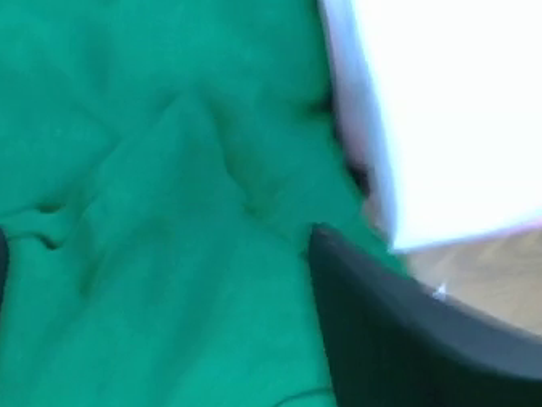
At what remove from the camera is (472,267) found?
29.4cm

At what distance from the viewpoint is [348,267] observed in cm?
12.0

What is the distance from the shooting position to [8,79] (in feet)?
0.783

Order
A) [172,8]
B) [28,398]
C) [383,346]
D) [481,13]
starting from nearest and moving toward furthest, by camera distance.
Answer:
[383,346] → [481,13] → [172,8] → [28,398]

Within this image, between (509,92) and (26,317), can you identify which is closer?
(509,92)

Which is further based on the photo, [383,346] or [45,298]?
[45,298]

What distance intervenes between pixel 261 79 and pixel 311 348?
11.8cm

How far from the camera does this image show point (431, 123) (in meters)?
0.215

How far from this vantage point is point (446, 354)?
0.260 ft

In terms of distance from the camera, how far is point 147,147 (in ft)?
0.839

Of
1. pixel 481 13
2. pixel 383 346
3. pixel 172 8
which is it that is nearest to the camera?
pixel 383 346

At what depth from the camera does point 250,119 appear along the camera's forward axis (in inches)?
10.27

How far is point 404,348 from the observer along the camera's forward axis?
0.091 m

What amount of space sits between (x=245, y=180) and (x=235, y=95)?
0.036 m

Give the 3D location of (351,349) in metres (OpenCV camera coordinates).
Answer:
(0.014, 0.026, 0.119)

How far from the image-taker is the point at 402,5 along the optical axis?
0.202 m

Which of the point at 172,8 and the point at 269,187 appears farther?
the point at 269,187

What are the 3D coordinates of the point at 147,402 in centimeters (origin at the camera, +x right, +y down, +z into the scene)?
(-5.4, 8.6, 27.5)

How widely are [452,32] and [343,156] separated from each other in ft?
0.242

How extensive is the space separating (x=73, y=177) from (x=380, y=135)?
12.3 centimetres

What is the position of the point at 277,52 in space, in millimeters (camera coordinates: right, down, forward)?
(2, -61, 252)

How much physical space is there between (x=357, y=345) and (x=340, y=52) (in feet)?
0.487

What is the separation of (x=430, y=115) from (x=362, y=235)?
78mm
